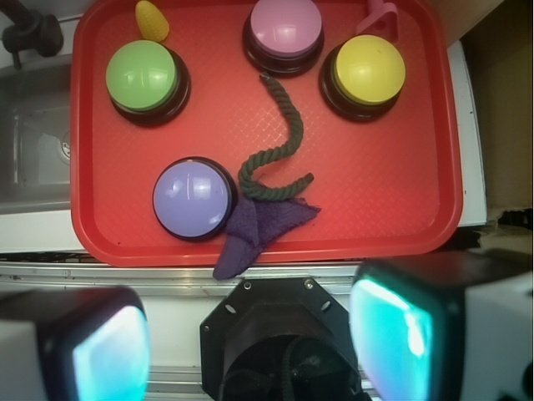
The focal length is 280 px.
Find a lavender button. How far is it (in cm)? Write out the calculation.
Location: (191, 196)
Endpoints: (172, 234), (215, 162)
Size in the image = sqrt((215 - 172)^2 + (234 - 162)^2) = 84 px
Real size ≈ 7.9 cm
Depth = focal length * real size / size in the image = 280 * 7.9 / 84 = 26.3 cm
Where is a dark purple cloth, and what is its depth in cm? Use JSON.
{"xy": [258, 225], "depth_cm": 26.4}
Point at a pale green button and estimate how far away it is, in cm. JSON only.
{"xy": [141, 76], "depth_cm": 25.2}
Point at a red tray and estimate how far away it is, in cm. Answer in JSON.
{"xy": [375, 183], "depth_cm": 29.0}
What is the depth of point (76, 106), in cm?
27.3
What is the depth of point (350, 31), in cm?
29.6
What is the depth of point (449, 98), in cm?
28.6
